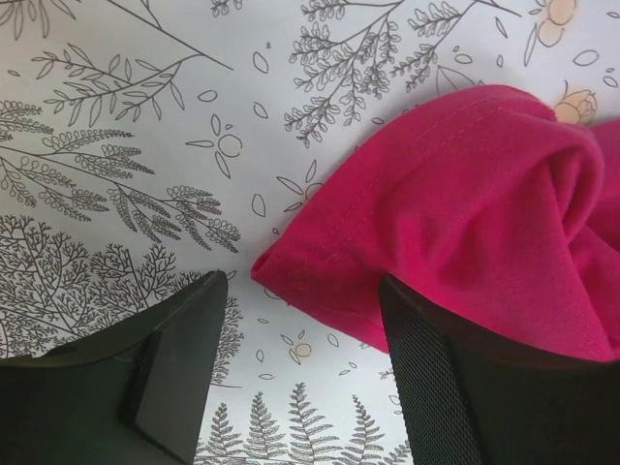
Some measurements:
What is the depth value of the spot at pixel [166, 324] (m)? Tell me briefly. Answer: 0.092 metres, roughly.
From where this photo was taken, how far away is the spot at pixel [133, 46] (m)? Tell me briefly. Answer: 0.118 metres from the camera.
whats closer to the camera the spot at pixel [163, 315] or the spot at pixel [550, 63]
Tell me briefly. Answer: It's the spot at pixel [163, 315].
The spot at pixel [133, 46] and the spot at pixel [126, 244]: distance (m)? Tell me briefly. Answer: 0.068 metres or so.
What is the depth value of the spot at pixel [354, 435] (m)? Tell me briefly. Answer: Depth: 0.195 metres.
